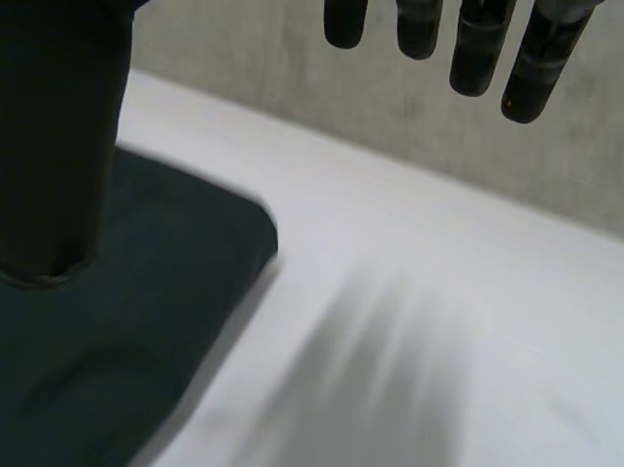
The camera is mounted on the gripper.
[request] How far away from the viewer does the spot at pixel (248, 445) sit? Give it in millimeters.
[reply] approximately 218 millimeters
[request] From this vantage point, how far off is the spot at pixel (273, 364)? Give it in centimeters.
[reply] approximately 26.5 centimeters
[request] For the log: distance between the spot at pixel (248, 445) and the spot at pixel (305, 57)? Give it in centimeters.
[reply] approximately 55.7 centimeters
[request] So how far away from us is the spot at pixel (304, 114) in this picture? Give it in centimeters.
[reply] approximately 69.1 centimeters
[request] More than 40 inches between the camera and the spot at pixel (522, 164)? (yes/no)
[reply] no
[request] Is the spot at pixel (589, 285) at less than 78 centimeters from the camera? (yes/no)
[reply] yes
